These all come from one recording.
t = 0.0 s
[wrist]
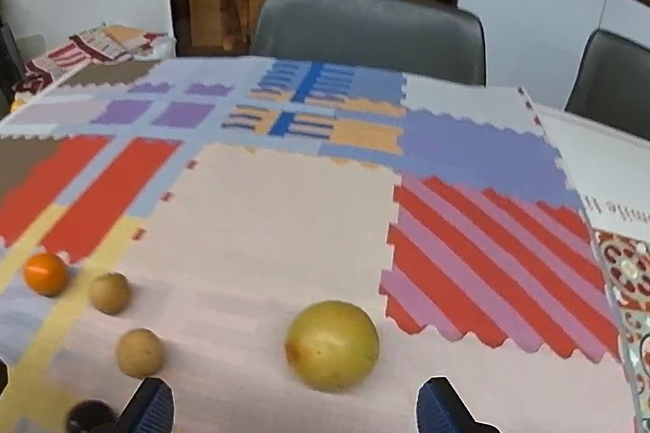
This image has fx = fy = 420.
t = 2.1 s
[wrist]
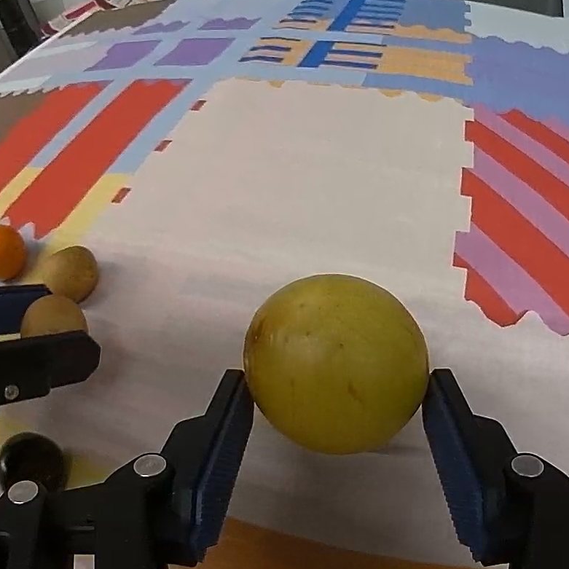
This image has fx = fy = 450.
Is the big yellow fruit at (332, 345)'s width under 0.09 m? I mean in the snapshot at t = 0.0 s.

Yes

